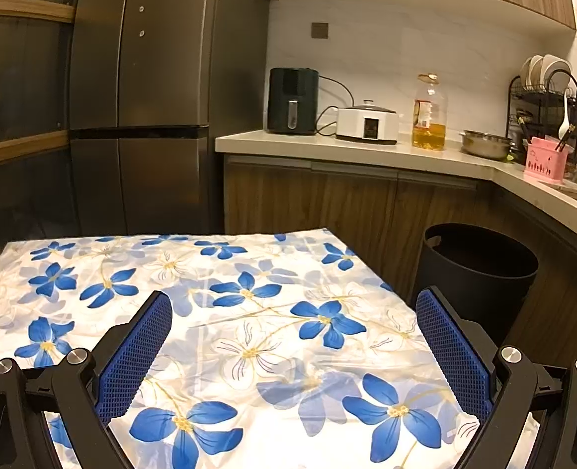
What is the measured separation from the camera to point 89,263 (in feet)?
1.47

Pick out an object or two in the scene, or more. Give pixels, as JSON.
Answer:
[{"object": "bin", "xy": [477, 271]}]

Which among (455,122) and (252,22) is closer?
(252,22)

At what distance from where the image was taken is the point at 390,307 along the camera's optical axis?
42.7 centimetres

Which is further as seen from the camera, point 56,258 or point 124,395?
point 56,258

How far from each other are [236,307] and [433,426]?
28.0 cm

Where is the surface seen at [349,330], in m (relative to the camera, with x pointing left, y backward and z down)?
(-0.077, -0.367, 0.123)

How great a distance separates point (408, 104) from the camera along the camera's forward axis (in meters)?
1.31

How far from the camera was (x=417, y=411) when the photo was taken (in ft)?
0.81

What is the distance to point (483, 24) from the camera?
3.403ft

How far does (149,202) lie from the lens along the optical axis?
1.03 m

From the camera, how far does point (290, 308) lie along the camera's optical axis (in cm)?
39.7

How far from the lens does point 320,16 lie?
1.24 m

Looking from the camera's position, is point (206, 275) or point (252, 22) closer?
point (206, 275)

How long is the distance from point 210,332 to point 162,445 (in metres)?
0.16

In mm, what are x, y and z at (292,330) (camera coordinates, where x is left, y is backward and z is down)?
(-5, -358, 117)

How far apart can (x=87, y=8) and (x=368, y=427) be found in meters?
1.54

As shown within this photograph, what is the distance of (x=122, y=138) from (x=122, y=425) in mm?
1037
